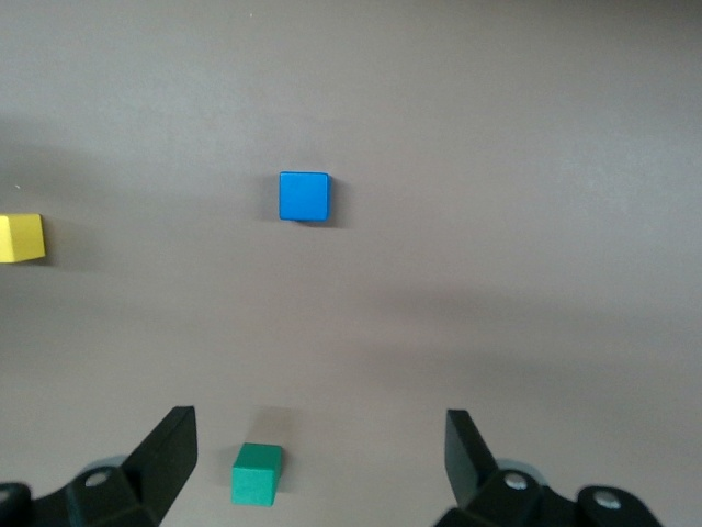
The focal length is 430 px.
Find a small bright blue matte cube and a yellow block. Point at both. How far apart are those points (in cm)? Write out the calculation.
Small bright blue matte cube: at (305, 191), depth ≈ 43.3 cm
Yellow block: at (20, 230), depth ≈ 46.0 cm
Difference in the image plane ≈ 31.8 cm
Depth difference = 46.0 − 43.3 = 2.7 cm
Straight-line distance = √(difference in the image plane² + depth difference²) = √(31.8² + 2.7²) = 31.9 cm
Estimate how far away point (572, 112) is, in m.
0.467
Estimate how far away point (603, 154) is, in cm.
47.4
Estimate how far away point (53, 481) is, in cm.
54.8
